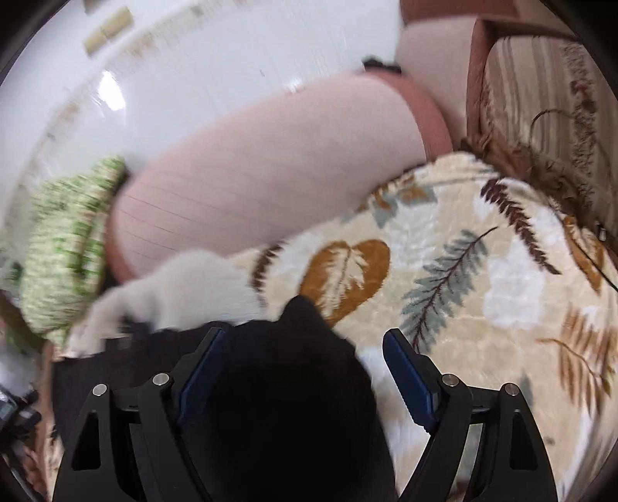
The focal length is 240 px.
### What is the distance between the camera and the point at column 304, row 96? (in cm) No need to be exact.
The camera is 37 centimetres from the point at column 304, row 96.

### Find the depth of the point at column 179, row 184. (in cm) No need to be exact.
I'd estimate 36 centimetres.

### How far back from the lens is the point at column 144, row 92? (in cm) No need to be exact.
Estimated at 39 centimetres.

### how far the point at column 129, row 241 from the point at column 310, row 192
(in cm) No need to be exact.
Around 37 centimetres, point to point.

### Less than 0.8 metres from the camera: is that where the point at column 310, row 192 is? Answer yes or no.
yes

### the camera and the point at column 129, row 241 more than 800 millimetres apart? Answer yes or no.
no

